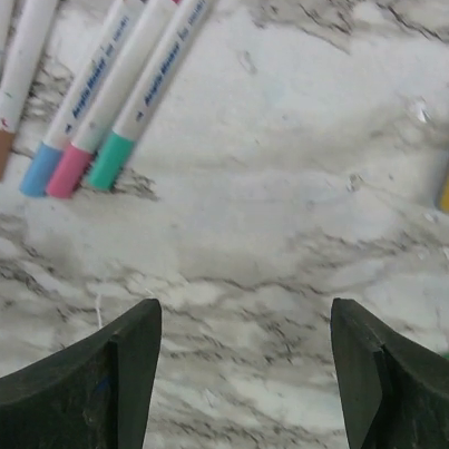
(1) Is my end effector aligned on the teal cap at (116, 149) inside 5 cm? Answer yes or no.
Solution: No
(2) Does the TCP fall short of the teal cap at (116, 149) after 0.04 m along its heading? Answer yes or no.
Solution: Yes
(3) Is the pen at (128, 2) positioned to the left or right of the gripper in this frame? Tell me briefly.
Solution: With respect to the fingers, the pen at (128, 2) is located on the left.
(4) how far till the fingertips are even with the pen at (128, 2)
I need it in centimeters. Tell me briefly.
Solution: Along the tool axis, the pen at (128, 2) sits beyond the tool tip by 14.3 cm.
